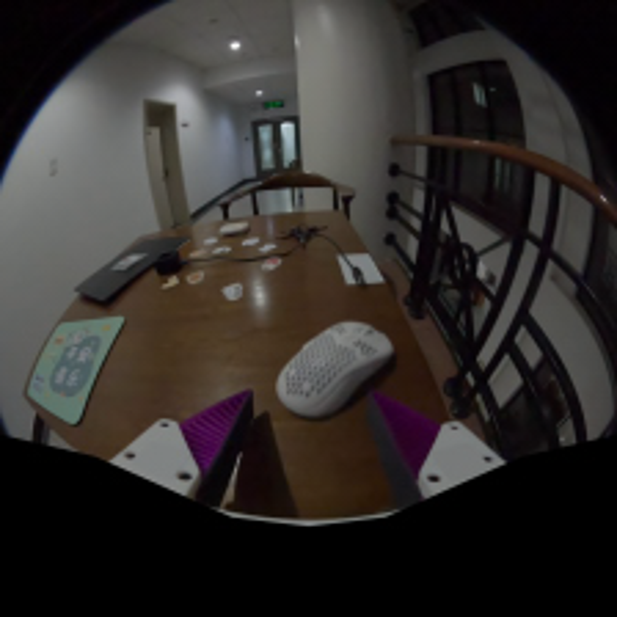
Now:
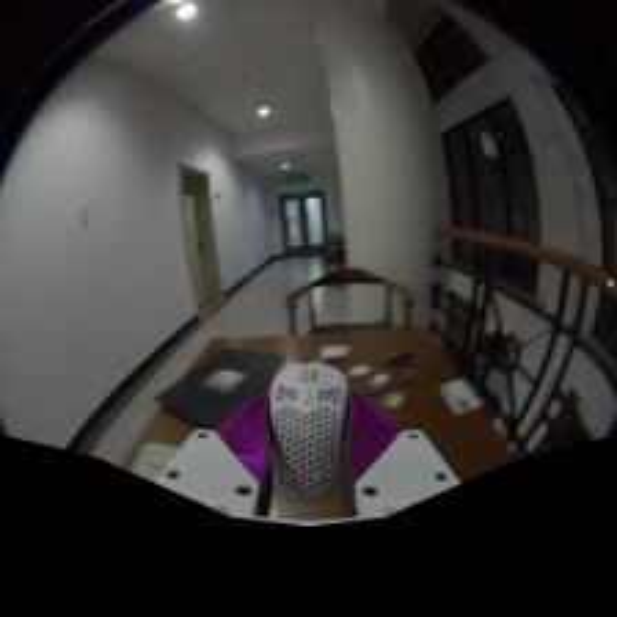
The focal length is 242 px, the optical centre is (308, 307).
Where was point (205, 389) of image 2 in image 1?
[112, 271]
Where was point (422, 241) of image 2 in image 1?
[378, 149]
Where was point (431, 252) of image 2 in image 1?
[387, 161]
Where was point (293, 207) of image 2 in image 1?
[266, 132]
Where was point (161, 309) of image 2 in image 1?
[123, 236]
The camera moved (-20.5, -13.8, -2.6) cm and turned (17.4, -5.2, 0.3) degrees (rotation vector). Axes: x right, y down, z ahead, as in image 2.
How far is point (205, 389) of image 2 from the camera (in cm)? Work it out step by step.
In image 1: (112, 271)
Lens distortion: too large to triangulate
Estimated depth ≈ 51.3 cm
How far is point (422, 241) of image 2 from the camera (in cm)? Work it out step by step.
In image 1: (378, 149)
Lens distortion: too large to triangulate
Estimated depth ≈ 139.4 cm
